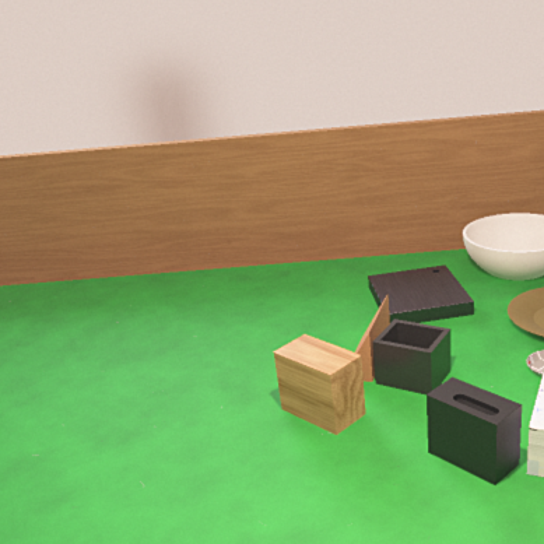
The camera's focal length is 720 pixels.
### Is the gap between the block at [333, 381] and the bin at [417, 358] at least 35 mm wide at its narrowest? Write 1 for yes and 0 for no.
1

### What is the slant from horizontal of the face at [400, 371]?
Approx. 90°

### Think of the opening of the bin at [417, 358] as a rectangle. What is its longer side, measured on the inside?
Approx. 64 mm

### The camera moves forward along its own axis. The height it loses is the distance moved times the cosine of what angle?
Approx. 68°

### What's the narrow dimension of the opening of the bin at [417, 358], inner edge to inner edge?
Approx. 51 mm

